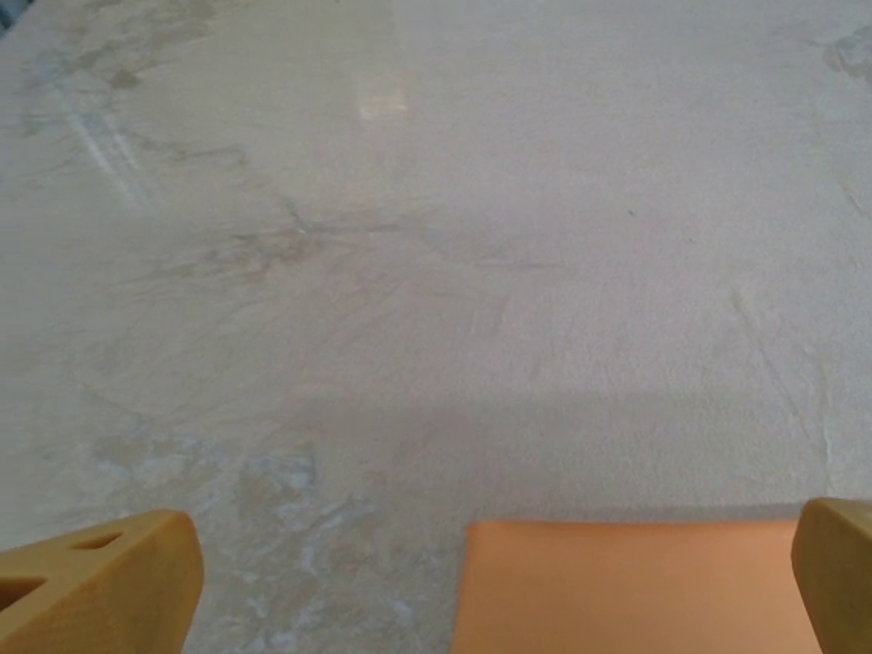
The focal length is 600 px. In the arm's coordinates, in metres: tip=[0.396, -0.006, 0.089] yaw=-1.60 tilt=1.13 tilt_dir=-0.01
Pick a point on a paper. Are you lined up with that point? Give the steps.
Paper: at (631, 600)
Spot straight below the gripper: (501, 628)
Offset right in the picture ≈ 0.033 m
Offset up in the picture ≈ 0.006 m
Picture right, in the arm's axes = (cos(yaw), sin(yaw)) = (cos(-1.60), sin(-1.60)) = (-0.029, -1.000)
Picture up, in the arm's axes = (-sin(yaw), cos(yaw)) = (1.000, -0.029)
Move = offset right · picture right + offset up · picture up = 0.033 · (-0.029, -1.000) + 0.006 · (1.000, -0.029) = (0.005, -0.033) m
Goal = tip + move = (0.396, -0.006) + (0.005, -0.033) = (0.401, -0.039) m
Length of the move = √(0.005² + (-0.033)²) = 0.033 m
Lined up (within 0.02 m)? 0.033 ≥ 0.02, so no
